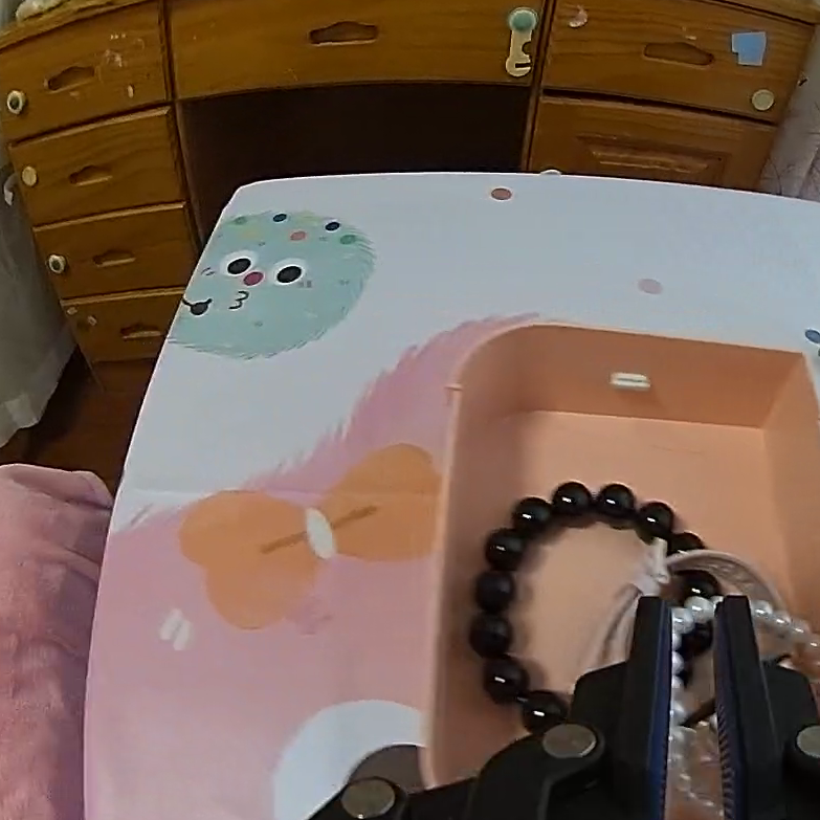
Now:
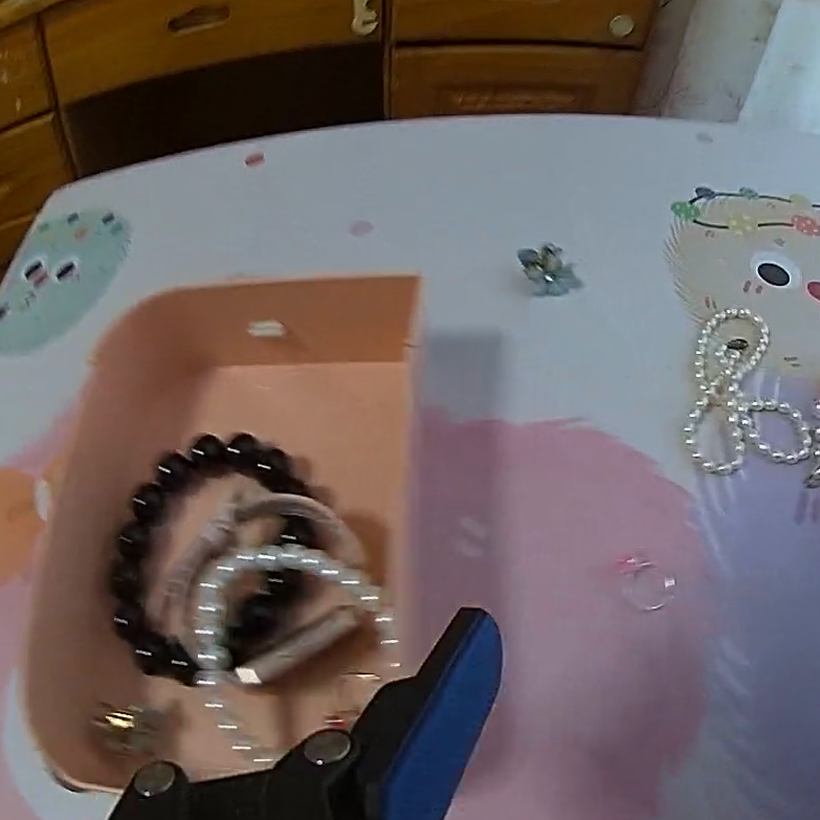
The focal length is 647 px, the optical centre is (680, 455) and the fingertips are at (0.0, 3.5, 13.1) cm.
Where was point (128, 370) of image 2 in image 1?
[477, 402]
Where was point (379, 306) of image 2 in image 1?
[753, 375]
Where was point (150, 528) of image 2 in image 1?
[513, 577]
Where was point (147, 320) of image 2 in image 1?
[499, 353]
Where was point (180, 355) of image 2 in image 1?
[517, 393]
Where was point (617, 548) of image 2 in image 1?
out of view
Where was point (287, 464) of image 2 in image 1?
[671, 519]
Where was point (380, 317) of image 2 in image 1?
[751, 386]
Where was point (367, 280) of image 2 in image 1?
[747, 348]
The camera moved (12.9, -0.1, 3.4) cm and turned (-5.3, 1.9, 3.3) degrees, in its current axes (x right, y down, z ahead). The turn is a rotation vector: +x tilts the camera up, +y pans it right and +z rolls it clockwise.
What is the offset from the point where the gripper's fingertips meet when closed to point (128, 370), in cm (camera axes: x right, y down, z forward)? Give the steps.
In image 1: (477, 402)
Lens distortion: too large to triangulate
Depth ≈ 17.4 cm
Right of the camera ≈ -20.7 cm
Down from the camera ≈ -3.2 cm
Offset = (right, down, depth) − fingertips = (-20.7, -3.2, 17.4) − (0.0, 3.5, 13.1) = (-20.7, -6.7, 4.3) cm
Between the fingers? no
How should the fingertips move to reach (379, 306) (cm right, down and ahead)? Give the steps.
In image 1: (753, 375)
Lens distortion: too large to triangulate
Depth ≈ 21.6 cm
Right of the camera ≈ -11.1 cm
Down from the camera ≈ -5.5 cm
Offset = (right, down, depth) − fingertips = (-11.1, -5.5, 21.6) − (0.0, 3.5, 13.1) = (-11.1, -9.0, 8.5) cm
Between the fingers? no
